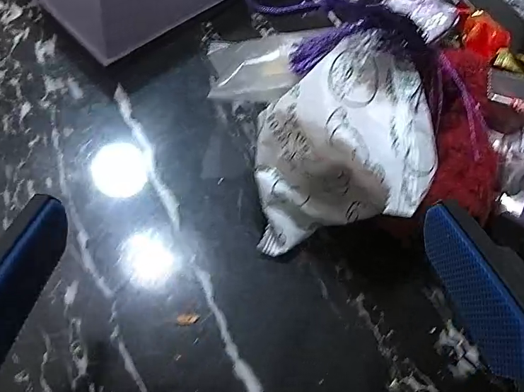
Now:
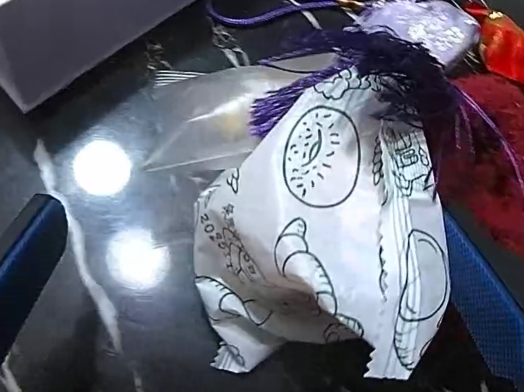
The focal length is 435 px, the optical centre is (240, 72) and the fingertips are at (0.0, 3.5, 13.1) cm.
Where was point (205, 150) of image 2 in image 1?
[251, 89]
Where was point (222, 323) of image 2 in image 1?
[271, 206]
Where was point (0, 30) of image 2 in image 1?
out of view
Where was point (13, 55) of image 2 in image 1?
[105, 19]
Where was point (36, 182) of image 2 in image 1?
[116, 114]
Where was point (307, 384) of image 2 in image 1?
[324, 268]
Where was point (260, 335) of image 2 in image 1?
[299, 218]
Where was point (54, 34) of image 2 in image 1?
[136, 6]
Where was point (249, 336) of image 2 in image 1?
[291, 220]
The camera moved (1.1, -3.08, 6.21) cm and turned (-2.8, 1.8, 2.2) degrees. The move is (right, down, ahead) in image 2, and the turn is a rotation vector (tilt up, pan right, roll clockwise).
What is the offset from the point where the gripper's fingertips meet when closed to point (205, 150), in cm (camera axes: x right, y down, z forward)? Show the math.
In image 1: (251, 89)
Lens distortion: small
Corrected for the turn = (251, 89) rotated by (2.8, -1.8, -2.2) degrees = (238, 68)
Shift in y = 68 - 150 = -82 px
Pixels from centre = 68 - 72 = -4 px
Depth = (focal length × move down - pixels from centre × move ahead) / shift = (435 × (-3.08) - (-4) × 6.21) / (-82) = (-1339.8 - (-24.84)) / (-82) = -1314.96 / (-82) = 16.0 cm
Right of the camera = (x - centre x) × depth / focal length = (205 - 240) × 16.0 / 435 = -1.3 cm
Down from the camera = (y - centre y) × depth / focal length = (150 - 72) × 16.0 / 435 = 2.9 cm
From the fingertips = (right, down, depth) - fingertips = (-1.3, 2.9, 16.0) - (0.0, 3.5, 13.1) = (-1.3, -0.6, 2.9) cm
Would closing now pinch that exact spot? no
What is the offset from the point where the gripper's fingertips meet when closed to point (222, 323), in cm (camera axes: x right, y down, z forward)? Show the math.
In image 1: (271, 206)
Lens distortion: too large to triangulate
Depth by eye ≈ 11.9 cm
Right of the camera ≈ -0.6 cm
Down from the camera ≈ 7.8 cm
From the fingertips = (right, down, depth) - fingertips = (-0.6, 7.8, 11.9) - (0.0, 3.5, 13.1) = (-0.6, 4.3, -1.2) cm
Would closing now pinch that exact spot? no
